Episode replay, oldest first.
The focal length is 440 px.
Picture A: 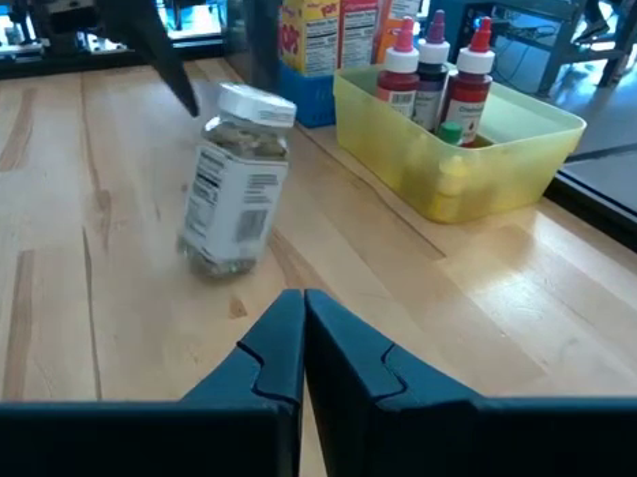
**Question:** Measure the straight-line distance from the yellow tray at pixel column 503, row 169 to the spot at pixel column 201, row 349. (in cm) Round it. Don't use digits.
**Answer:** twenty-four centimetres

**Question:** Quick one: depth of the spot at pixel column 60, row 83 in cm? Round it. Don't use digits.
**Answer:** fifty-five centimetres

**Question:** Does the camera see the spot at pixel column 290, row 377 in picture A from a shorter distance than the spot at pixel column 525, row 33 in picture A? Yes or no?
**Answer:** yes

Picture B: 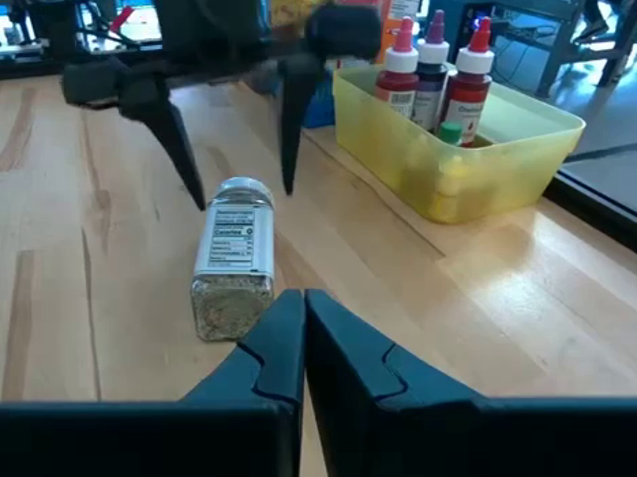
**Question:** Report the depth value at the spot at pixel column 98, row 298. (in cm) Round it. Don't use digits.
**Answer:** twenty-six centimetres

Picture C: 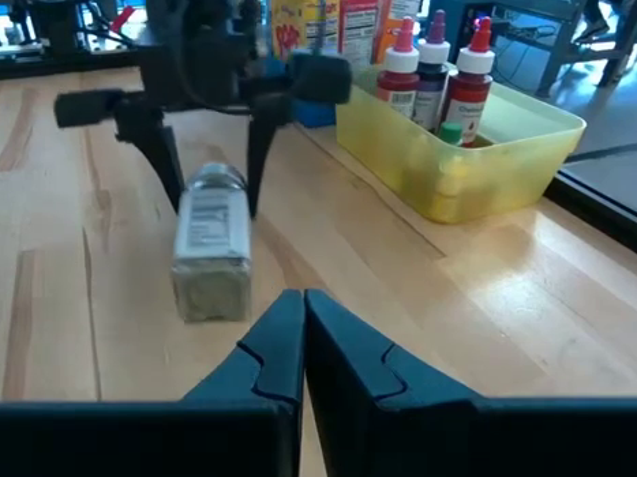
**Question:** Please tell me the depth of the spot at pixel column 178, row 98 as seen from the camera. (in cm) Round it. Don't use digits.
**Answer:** twenty-four centimetres

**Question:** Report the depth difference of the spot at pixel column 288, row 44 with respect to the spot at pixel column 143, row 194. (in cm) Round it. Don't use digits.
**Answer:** nine centimetres

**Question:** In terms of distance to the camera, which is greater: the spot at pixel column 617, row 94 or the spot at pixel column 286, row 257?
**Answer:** the spot at pixel column 617, row 94

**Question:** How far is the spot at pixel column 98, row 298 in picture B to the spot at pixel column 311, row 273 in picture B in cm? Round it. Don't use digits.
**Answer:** thirteen centimetres

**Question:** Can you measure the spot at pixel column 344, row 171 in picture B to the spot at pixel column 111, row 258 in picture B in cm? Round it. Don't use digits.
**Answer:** twenty-one centimetres

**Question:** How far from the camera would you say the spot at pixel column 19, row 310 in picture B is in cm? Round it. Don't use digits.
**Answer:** twenty-five centimetres

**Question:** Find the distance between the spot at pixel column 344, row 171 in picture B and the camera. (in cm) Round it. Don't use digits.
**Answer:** forty centimetres

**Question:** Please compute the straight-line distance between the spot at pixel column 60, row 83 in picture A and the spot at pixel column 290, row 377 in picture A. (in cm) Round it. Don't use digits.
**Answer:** sixty-four centimetres

